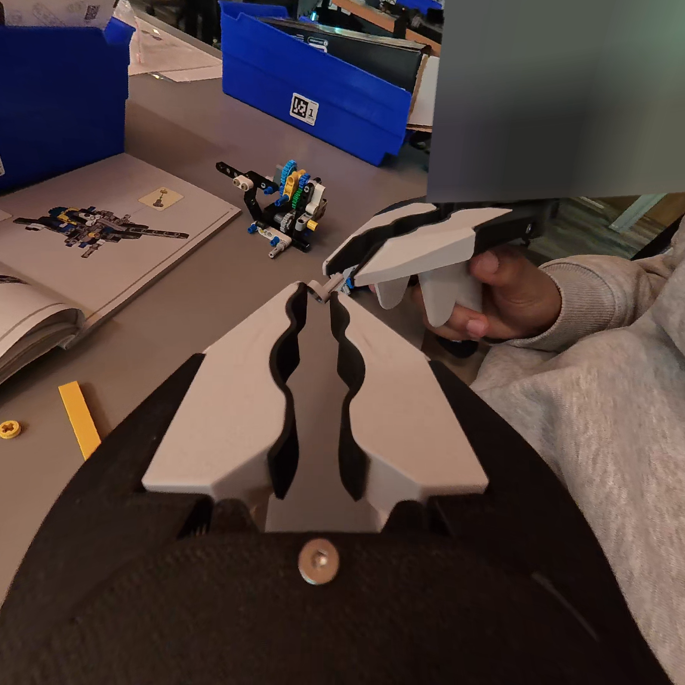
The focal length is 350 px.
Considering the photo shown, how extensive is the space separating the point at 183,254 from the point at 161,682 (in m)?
0.263

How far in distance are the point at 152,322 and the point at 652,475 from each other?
0.275 meters

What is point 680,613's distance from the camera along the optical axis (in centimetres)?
13.4

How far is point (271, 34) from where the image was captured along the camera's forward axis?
0.424 m

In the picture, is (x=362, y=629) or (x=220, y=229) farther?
(x=220, y=229)

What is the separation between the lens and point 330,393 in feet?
0.759

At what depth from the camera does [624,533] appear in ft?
0.472

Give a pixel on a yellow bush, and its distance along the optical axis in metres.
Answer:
[9,429], 0.155 metres

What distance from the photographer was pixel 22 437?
0.155 m

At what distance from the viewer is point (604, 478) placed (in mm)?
154

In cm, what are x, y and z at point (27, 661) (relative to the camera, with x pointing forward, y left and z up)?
(4.3, 3.9, -3.9)

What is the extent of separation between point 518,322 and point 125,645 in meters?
0.269

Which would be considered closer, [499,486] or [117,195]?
[499,486]

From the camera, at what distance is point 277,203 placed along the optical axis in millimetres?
289

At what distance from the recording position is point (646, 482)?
0.163m

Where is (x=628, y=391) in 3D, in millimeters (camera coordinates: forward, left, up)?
(191, -148, -24)

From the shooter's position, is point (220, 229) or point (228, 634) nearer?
point (228, 634)

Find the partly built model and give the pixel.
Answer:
[283,207]

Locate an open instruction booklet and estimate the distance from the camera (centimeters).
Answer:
(91, 225), 24.3 centimeters

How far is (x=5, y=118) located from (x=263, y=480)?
0.996 feet

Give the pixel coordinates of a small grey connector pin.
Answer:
(326,288)
